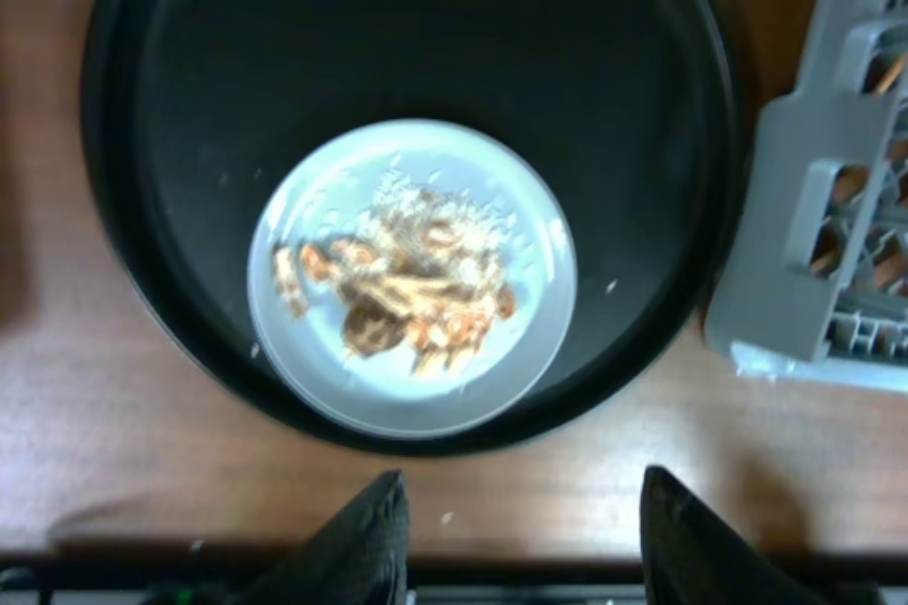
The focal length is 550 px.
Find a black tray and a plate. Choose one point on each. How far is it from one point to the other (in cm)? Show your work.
Black tray: at (231, 81), depth ≈ 29.2 cm
Plate: at (432, 153), depth ≈ 31.4 cm
Gap across the image ≈ 11.1 cm
Depth gap = 31.4 - 29.2 = 2.2 cm
Total distance = √(gap across the image² + depth gap²) = √(11.1² + 2.2²) = 11.3 cm
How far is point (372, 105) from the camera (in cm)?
30.9
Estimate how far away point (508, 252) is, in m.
0.34
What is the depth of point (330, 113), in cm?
30.6
